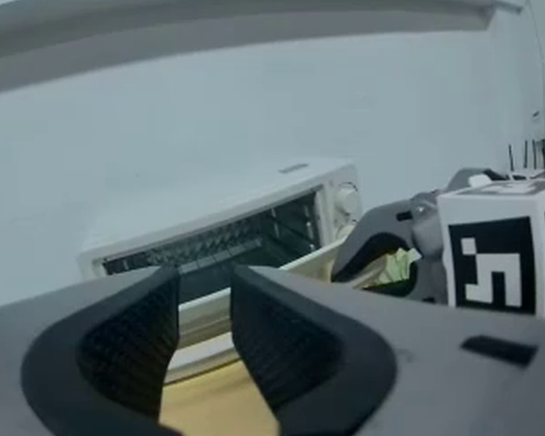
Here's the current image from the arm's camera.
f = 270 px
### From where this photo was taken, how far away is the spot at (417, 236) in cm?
It's about 18.4 centimeters away.

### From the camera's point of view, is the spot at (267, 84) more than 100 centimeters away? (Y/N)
N.

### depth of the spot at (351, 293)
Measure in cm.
It's roughly 8.8 centimeters from the lens.

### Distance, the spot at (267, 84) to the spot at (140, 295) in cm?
78.7 centimeters or so.

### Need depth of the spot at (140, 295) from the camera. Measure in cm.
Estimated at 8.9 centimeters.

